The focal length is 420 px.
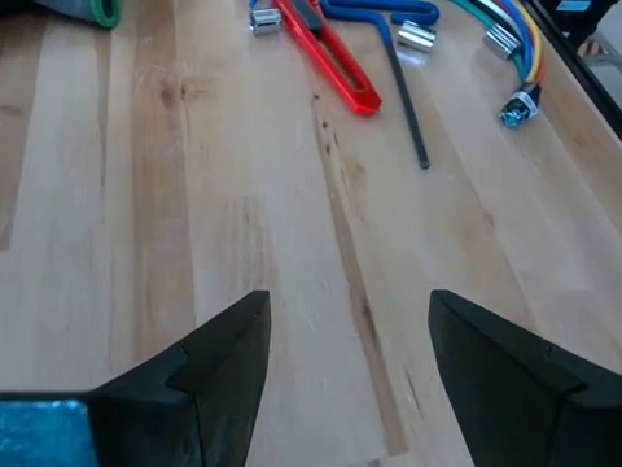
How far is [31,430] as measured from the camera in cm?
3.6

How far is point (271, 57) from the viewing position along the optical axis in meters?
0.306

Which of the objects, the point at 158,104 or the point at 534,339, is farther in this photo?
the point at 158,104

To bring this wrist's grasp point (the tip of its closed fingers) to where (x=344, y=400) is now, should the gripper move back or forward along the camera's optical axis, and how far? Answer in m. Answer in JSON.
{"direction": "forward", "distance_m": 0.083}

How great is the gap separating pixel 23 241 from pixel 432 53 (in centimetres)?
30.7

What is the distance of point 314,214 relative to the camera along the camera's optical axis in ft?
0.793

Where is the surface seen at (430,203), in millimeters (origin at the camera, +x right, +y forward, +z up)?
(74, 257, 19)

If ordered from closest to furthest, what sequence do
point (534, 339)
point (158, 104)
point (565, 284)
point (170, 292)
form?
1. point (534, 339)
2. point (170, 292)
3. point (565, 284)
4. point (158, 104)

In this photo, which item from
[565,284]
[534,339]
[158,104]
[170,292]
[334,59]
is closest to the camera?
[534,339]

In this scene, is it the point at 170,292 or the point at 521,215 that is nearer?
the point at 170,292

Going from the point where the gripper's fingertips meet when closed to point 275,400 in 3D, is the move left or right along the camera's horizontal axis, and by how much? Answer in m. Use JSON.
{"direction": "left", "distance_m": 0.028}

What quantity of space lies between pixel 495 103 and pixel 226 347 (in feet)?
1.011

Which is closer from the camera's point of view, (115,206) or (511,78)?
(115,206)

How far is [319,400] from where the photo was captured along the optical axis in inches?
7.52

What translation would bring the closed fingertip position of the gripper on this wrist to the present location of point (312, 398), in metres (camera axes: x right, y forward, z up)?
(-0.011, 0.082, -0.056)

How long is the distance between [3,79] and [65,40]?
0.163 feet

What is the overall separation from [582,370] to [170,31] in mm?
328

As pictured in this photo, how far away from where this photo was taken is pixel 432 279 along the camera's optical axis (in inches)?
9.05

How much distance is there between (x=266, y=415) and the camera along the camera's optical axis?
185 mm

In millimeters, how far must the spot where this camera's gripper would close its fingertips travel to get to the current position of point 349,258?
121

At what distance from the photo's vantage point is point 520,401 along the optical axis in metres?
0.067

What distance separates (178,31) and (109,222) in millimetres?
165

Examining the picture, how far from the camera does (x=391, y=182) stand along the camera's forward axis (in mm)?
261

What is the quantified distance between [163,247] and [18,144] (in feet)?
0.358

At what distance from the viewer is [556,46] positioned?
14.19 inches

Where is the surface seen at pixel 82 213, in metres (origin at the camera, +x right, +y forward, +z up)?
(-0.121, 0.224, 0.011)

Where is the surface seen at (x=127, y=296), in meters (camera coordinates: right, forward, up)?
(-0.089, 0.204, -0.031)
